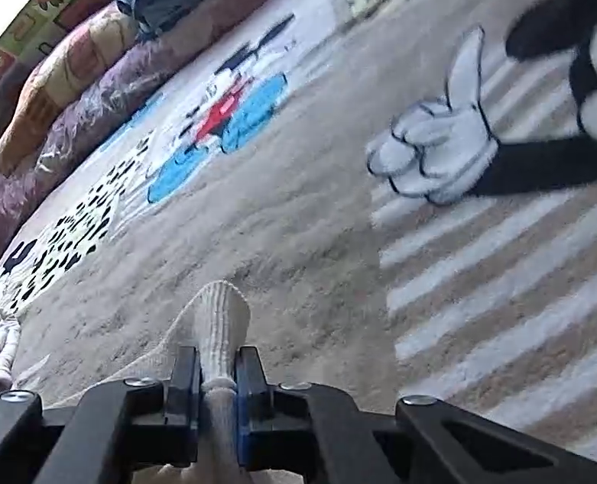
hey which is further back, point <511, 68> or the cartoon-print rug at <529, 259>
Answer: Point <511, 68>
What depth would a depth sensor at the camera report for point <374, 408>?
Answer: 172 mm
Range to point <145, 177>?
Answer: 607 mm
What's the distance to point <58, 209> from the camera position?
Answer: 969 mm
What's the range from the camera to point <546, 165>?
Answer: 189 mm
From where this photo was taken, how far away is point <388, 369>?
Answer: 180 mm
Range to point <326, 91>?
Answer: 391 mm
